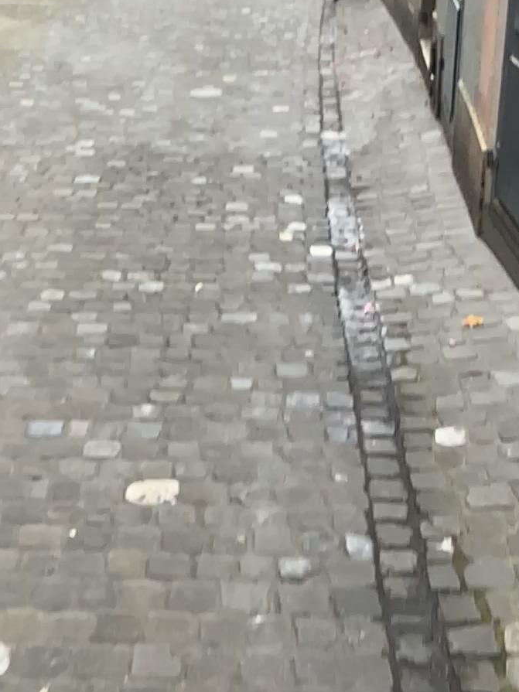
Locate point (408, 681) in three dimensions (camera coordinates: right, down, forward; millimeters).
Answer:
(267, 609, 2352)

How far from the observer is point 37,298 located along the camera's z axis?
4.04 meters

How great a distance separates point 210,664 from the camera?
7.77 ft

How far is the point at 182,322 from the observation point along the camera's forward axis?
391cm

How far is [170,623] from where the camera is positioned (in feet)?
8.13

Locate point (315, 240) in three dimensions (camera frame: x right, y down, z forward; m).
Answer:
(0.21, -0.39, 4.60)

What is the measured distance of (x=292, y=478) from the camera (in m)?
3.03

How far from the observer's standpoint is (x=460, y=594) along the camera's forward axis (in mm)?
2600

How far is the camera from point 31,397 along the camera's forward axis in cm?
339

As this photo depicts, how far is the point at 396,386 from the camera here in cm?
349

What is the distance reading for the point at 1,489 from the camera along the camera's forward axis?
9.59ft
